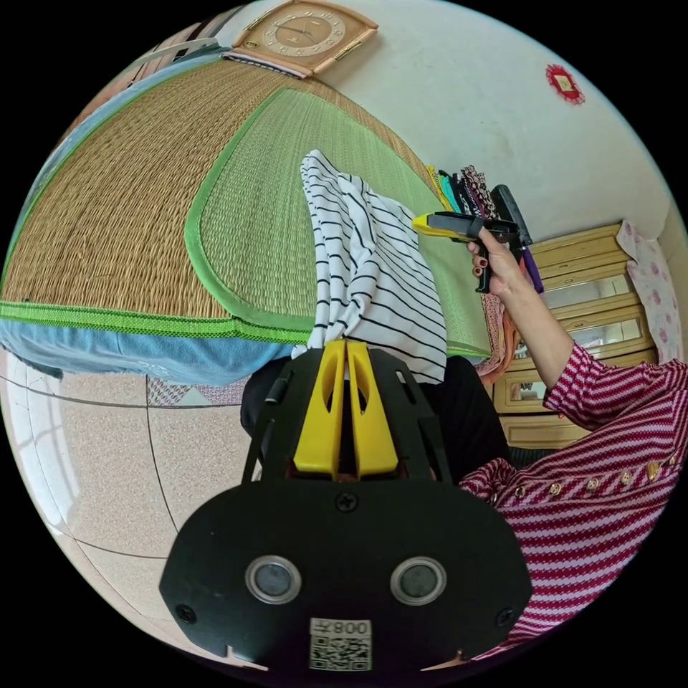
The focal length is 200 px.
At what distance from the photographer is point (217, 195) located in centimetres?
14.7

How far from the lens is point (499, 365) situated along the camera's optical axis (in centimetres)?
112.2

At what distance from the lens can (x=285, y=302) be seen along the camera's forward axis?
18.5 cm

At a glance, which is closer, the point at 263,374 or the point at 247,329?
the point at 247,329

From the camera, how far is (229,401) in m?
0.601

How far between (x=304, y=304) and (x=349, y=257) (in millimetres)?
77

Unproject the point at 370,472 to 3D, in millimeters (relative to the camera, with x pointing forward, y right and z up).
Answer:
(61, 8, -42)

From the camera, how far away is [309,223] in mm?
223

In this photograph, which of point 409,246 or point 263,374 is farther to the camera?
point 409,246

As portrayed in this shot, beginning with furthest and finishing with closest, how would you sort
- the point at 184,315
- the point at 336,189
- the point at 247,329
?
1. the point at 336,189
2. the point at 247,329
3. the point at 184,315

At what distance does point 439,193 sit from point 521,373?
1509mm

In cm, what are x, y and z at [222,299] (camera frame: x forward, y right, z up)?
(14.3, -10.2, 4.1)

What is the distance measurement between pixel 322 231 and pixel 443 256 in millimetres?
498

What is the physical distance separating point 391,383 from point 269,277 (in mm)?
154

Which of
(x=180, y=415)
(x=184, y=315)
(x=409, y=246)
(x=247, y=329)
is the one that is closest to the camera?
(x=184, y=315)

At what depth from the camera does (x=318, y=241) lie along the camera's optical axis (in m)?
0.201

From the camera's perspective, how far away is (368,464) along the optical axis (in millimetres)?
62

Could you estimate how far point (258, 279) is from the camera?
6.73 inches

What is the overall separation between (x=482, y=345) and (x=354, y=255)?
0.727 metres

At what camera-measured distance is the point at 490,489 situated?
0.260 m

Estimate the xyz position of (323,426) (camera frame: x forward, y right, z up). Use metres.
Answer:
(0.073, -0.009, -0.029)

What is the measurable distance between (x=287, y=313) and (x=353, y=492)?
0.543 feet

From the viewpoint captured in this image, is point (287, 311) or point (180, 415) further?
point (180, 415)
